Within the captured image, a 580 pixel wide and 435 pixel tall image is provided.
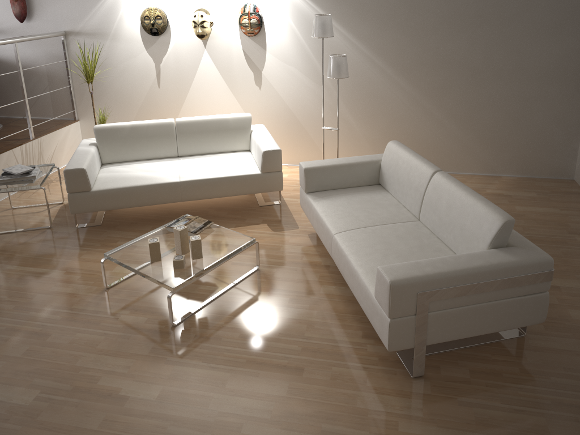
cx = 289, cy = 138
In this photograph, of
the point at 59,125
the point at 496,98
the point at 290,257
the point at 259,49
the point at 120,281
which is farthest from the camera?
the point at 59,125

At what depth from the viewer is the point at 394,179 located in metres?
3.67

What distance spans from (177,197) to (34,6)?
10.4ft

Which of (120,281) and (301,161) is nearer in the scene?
(120,281)

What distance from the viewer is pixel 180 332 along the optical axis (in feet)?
9.46

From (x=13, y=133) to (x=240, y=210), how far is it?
98.0 inches

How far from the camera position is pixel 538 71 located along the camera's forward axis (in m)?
4.74

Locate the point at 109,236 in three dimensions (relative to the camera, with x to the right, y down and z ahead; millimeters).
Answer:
(-1477, 803, 4048)

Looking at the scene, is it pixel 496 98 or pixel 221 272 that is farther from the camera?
pixel 496 98

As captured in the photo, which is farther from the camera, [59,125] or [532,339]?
[59,125]

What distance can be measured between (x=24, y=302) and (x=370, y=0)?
3.86 meters

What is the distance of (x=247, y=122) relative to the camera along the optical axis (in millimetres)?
4820

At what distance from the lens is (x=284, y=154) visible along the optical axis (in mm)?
5532

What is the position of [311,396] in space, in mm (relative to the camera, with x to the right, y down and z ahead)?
(103, 1256, 2409)

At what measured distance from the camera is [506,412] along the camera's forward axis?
7.52ft

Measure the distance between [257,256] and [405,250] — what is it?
1.09m

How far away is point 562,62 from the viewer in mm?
4674

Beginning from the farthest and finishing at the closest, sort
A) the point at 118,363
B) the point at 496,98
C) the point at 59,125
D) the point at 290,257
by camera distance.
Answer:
the point at 59,125 > the point at 496,98 > the point at 290,257 > the point at 118,363

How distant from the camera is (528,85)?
479 centimetres

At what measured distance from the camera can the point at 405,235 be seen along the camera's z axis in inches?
122

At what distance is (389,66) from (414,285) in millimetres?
3059

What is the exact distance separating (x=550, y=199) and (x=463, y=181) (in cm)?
79

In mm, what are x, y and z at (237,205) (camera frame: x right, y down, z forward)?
(-482, 618, 4566)
